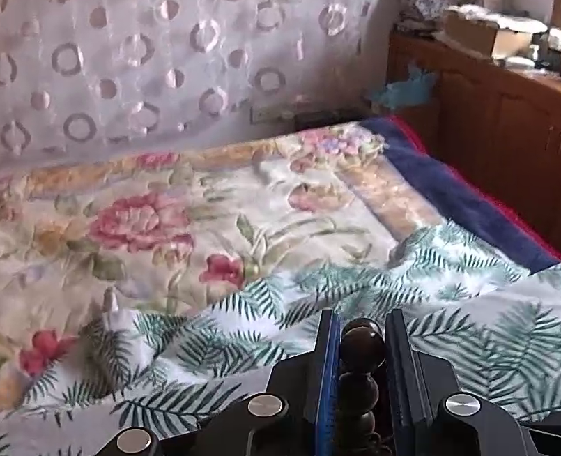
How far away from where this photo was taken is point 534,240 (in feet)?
2.847

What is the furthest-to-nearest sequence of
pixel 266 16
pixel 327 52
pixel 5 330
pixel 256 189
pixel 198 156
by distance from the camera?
pixel 327 52
pixel 266 16
pixel 198 156
pixel 256 189
pixel 5 330

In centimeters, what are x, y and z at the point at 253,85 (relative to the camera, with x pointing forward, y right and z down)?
(198.0, -14.6, -67.6)

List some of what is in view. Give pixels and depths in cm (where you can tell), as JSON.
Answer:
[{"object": "brown wooden bead bracelet", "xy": [362, 344]}, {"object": "floral bedspread", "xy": [155, 230], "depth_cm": 99.8}]

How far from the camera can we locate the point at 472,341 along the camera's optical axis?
0.334 metres

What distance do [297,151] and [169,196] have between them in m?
0.426

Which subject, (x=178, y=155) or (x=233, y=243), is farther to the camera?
(x=178, y=155)

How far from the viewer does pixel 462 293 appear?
2.398 feet

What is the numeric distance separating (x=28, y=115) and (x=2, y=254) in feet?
3.581

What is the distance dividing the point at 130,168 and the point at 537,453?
4.317 feet

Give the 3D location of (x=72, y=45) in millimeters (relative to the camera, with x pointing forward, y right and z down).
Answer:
(1593, -944, -763)

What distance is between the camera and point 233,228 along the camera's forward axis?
3.281 ft

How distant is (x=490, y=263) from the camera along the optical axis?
2.671 feet

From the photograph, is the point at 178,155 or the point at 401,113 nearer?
the point at 178,155

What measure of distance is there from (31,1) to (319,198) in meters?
1.517

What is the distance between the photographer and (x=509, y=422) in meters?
0.065

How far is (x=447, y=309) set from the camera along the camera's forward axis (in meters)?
0.369

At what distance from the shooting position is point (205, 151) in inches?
52.96
